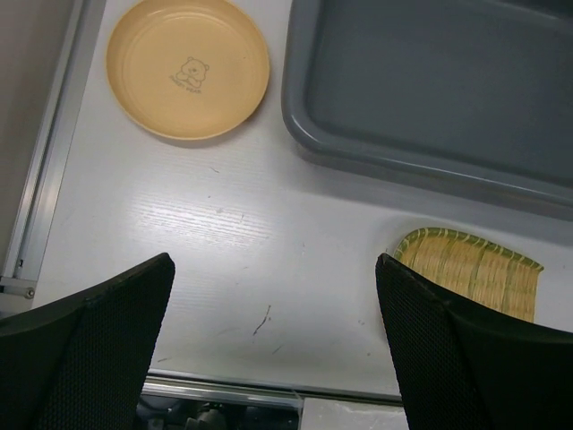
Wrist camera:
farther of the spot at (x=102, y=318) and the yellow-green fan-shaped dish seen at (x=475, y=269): yellow-green fan-shaped dish seen at (x=475, y=269)
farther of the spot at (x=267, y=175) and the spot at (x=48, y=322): spot at (x=267, y=175)
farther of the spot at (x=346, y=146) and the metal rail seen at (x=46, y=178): metal rail seen at (x=46, y=178)
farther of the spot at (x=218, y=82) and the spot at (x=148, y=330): spot at (x=218, y=82)
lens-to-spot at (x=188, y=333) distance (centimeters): 41.5
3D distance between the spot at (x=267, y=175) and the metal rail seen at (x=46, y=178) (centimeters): 26.7
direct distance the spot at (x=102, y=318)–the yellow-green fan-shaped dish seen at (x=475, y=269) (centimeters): 47.3
